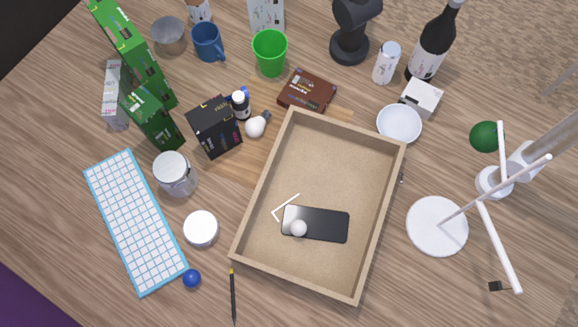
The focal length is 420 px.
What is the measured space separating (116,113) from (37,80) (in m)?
0.321

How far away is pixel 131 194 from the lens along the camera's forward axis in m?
1.036

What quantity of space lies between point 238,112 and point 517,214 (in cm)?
73.5

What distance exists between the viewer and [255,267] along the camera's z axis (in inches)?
35.94

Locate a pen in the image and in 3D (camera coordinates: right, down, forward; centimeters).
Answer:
(232, 295), at (-12.8, 30.1, 95.6)

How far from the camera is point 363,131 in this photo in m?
1.020

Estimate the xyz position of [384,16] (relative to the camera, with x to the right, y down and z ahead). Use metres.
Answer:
(0.471, -0.726, 2.058)

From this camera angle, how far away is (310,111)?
3.410 feet

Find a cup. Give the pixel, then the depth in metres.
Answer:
(270, 48), 1.140 metres

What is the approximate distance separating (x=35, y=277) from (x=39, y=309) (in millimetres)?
139

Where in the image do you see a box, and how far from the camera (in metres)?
(153, 119), 0.911 metres

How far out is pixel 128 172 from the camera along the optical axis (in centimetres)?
105.5

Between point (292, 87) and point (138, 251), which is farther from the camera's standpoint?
point (292, 87)

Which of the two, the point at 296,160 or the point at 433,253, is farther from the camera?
the point at 296,160

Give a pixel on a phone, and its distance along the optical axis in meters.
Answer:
(317, 223), 1.009 meters

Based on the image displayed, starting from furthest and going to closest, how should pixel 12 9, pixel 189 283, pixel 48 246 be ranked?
pixel 12 9, pixel 48 246, pixel 189 283

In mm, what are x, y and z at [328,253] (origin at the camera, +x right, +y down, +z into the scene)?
(93, 214, 992)

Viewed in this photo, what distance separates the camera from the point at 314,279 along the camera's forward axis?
97.2 centimetres

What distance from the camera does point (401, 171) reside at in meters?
1.063

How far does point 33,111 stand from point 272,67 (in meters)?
0.659

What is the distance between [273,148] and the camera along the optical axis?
1007 mm
